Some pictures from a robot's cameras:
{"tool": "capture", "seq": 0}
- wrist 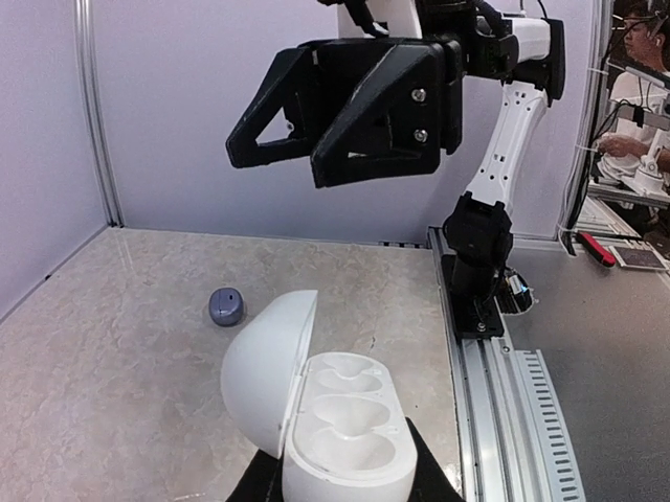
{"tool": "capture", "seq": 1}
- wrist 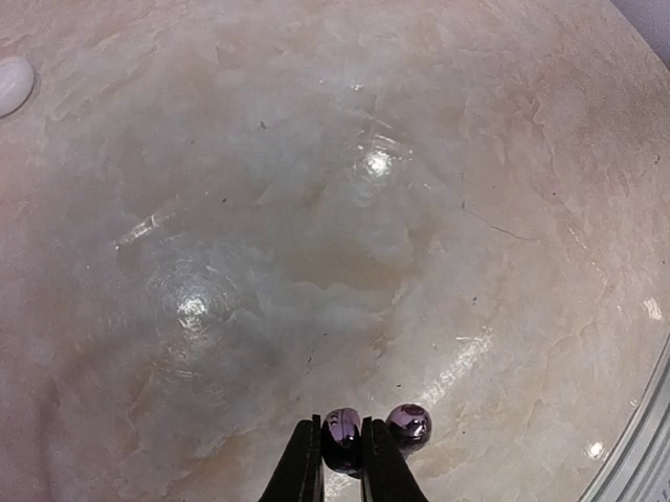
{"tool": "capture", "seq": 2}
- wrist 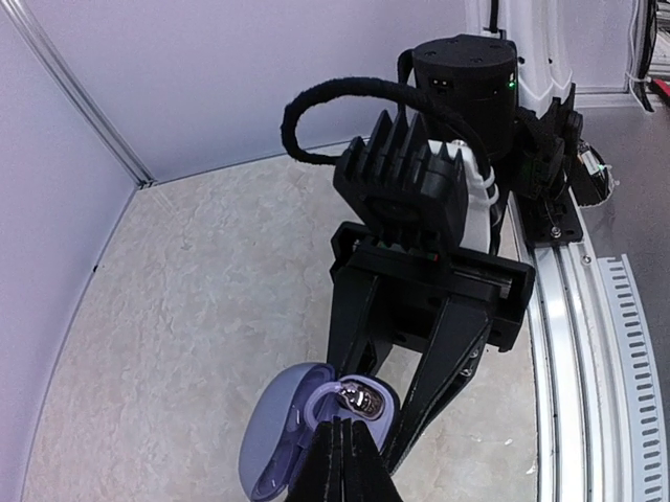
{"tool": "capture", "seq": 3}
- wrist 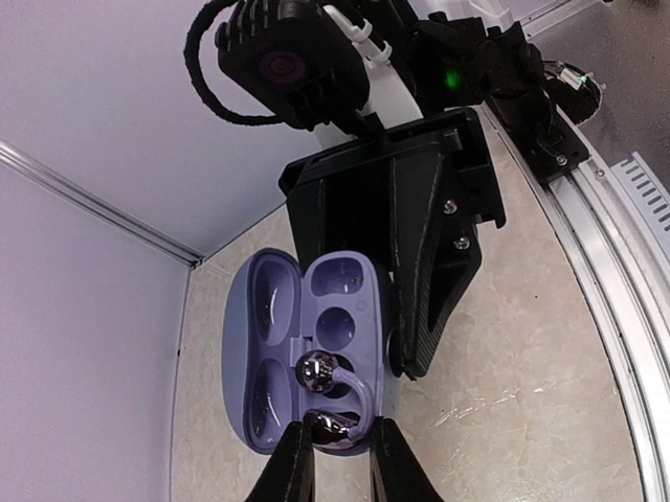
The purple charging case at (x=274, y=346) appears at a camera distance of 111 mm.
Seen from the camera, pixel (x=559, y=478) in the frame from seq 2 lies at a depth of 231 mm.
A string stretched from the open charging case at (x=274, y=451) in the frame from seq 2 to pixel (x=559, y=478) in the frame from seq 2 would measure 270 mm.
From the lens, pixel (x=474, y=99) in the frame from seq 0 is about 592 mm away.
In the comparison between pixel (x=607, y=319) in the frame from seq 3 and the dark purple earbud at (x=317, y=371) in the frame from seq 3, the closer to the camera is the dark purple earbud at (x=317, y=371) in the frame from seq 3.
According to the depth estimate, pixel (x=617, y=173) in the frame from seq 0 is 1080 mm from the camera.
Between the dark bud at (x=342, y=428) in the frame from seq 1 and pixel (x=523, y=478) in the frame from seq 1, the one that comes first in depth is the dark bud at (x=342, y=428) in the frame from seq 1.
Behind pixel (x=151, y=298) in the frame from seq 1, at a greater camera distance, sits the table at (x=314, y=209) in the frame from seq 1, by 24 mm.
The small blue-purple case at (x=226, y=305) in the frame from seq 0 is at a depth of 481 mm.
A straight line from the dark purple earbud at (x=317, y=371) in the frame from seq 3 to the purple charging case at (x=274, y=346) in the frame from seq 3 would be 17 mm long.
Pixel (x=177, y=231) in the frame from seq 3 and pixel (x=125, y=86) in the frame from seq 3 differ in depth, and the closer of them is pixel (x=125, y=86) in the frame from seq 3.
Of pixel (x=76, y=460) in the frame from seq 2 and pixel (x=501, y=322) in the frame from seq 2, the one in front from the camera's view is pixel (x=501, y=322) in the frame from seq 2.
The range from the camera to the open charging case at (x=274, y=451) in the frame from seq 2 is 113 mm.
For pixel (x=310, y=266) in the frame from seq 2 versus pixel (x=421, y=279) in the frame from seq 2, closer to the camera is pixel (x=421, y=279) in the frame from seq 2.
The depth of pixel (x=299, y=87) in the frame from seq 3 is 121 mm.
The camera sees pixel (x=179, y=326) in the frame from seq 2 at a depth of 460 mm.
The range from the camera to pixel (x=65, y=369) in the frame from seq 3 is 528 mm.
